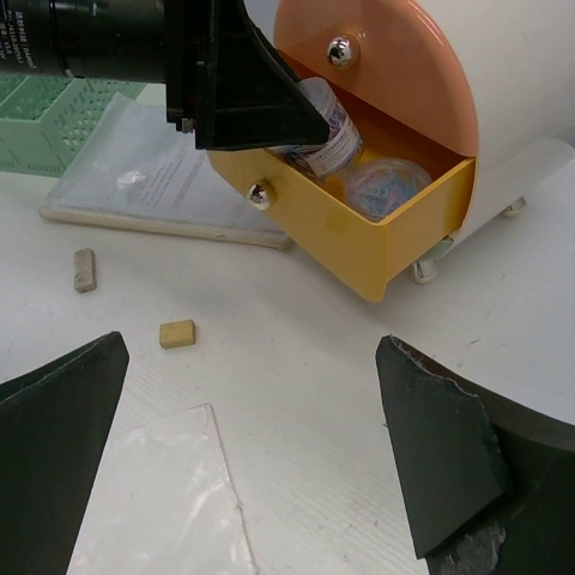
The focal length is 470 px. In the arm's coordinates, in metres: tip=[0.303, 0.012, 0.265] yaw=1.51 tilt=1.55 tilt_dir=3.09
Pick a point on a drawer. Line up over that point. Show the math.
Drawer: pixel (367, 253)
Spot straight below the gripper: (307, 521)
Offset right in the image ≈ 0.053 m
Offset up in the image ≈ 0.129 m
Image right, in the arm's axes = (cos(yaw), sin(yaw)) = (cos(1.51), sin(1.51)) = (0.061, 0.998)
Image up, in the arm's axes = (-sin(yaw), cos(yaw)) = (-0.998, 0.061)
Move = offset right × image right + offset up × image up = 0.053 × (0.061, 0.998) + 0.129 × (-0.998, 0.061) = (-0.126, 0.061) m
Target = tip + move = (0.303, 0.012) + (-0.126, 0.061) = (0.177, 0.073) m
Distance to move = √((-0.126)² + 0.061²) = 0.140 m
Lined up before moving (within 0.02 m)? 0.140 ≥ 0.02, so no
